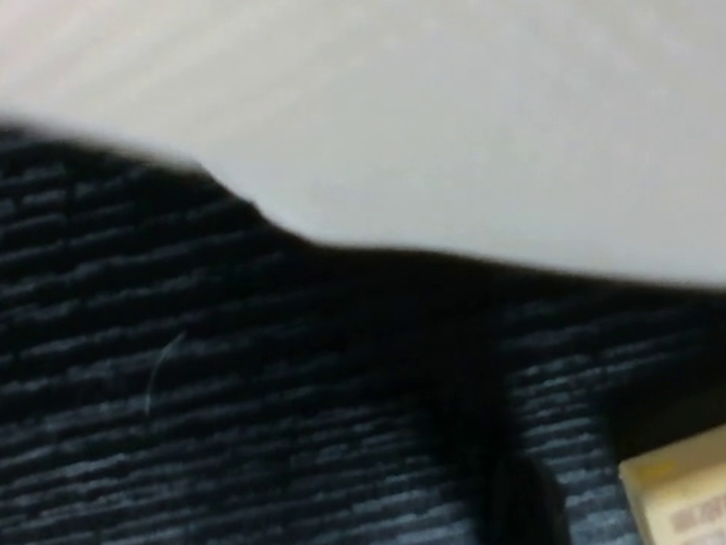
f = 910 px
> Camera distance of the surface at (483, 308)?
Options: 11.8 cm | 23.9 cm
11.8 cm
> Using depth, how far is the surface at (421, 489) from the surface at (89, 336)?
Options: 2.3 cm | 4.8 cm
4.8 cm
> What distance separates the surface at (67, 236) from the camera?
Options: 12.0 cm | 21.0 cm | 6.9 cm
12.0 cm
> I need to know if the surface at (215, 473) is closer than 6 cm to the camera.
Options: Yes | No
No
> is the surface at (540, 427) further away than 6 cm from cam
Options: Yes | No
Yes
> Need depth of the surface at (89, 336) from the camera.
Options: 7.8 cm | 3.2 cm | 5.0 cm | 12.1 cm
12.1 cm
